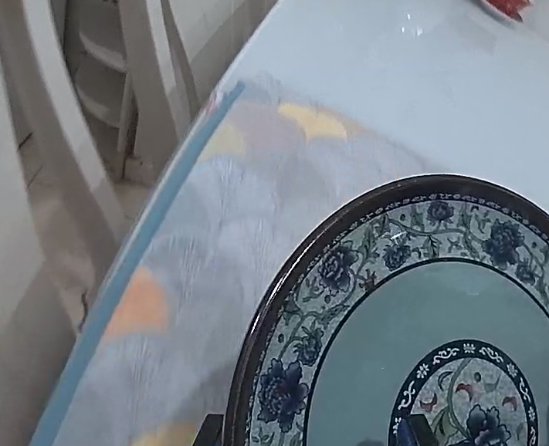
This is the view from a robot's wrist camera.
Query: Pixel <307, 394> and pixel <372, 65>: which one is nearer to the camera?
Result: pixel <307, 394>
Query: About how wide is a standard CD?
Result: A standard CD is about 12 centimetres across.
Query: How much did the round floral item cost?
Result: I can't tell its price from the photo.
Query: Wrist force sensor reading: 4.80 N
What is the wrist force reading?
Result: 4.80 N
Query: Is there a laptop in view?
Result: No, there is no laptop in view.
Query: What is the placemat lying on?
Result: The placemat is lying on a white table.
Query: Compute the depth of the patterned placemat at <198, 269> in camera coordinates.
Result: 0.245 metres
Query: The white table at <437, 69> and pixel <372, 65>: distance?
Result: 0.109 metres
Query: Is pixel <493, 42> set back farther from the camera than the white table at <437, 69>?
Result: yes
